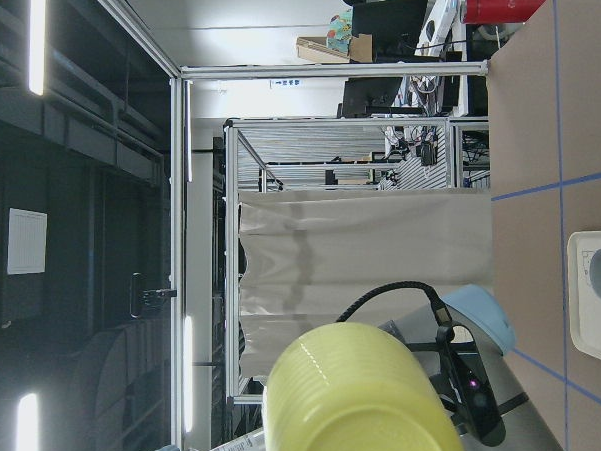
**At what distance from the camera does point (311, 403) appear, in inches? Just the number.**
8

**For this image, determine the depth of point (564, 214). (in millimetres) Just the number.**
918

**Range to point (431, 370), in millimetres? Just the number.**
390

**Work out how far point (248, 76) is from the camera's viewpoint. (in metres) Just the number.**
1.38

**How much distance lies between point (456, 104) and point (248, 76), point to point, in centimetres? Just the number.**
105

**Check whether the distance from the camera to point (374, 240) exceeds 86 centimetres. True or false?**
true

